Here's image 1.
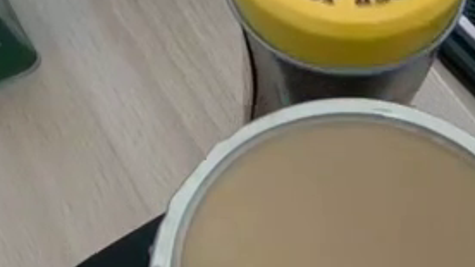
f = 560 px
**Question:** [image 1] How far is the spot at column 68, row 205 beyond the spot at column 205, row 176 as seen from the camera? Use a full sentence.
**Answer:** Along the viewing axis, the spot at column 68, row 205 lies beyond the spot at column 205, row 176 by 0.114m.

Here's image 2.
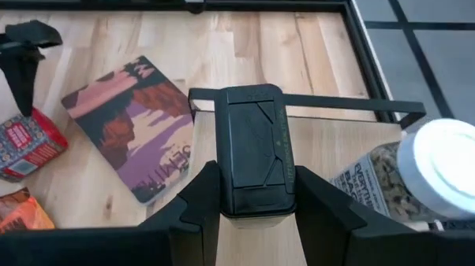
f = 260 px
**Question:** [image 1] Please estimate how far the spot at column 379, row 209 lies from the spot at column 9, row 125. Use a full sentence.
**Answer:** As the crow flies, the spot at column 379, row 209 to the spot at column 9, row 125 is 0.168m.

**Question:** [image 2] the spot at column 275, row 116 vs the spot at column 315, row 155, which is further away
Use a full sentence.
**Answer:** Out of the spot at column 275, row 116 and the spot at column 315, row 155, the one further from the camera is the spot at column 315, row 155.

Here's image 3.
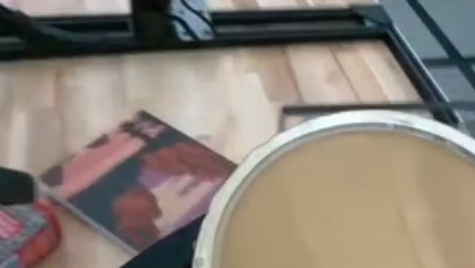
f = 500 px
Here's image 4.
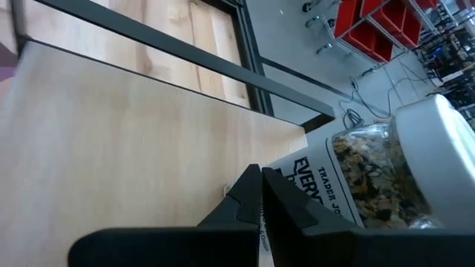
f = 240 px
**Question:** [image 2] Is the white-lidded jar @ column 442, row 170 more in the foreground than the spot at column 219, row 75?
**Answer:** yep

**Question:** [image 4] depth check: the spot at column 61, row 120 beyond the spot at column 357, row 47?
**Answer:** nope

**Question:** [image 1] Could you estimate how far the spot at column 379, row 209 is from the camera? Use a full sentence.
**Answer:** As far as I can tell, the spot at column 379, row 209 is 0.080m from the camera.

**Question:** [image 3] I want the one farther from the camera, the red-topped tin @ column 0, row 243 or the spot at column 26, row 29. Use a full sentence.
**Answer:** Seen from the camera, of the red-topped tin @ column 0, row 243 and the spot at column 26, row 29 the further one is the spot at column 26, row 29.

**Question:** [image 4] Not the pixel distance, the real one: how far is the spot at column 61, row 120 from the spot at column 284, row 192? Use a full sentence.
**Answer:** The vector from the spot at column 61, row 120 to the spot at column 284, row 192 has a length of 0.099m.

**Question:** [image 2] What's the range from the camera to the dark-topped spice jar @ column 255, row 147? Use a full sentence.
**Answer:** As far as I can tell, the dark-topped spice jar @ column 255, row 147 is 0.104m from the camera.

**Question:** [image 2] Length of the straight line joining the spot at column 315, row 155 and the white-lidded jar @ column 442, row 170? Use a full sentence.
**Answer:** The estimated distance from the white-lidded jar @ column 442, row 170 to the spot at column 315, row 155 is 0.117m.

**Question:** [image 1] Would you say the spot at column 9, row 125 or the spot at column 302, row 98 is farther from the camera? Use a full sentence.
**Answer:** Between the spot at column 9, row 125 and the spot at column 302, row 98, the one lying at greater depth is the spot at column 9, row 125.

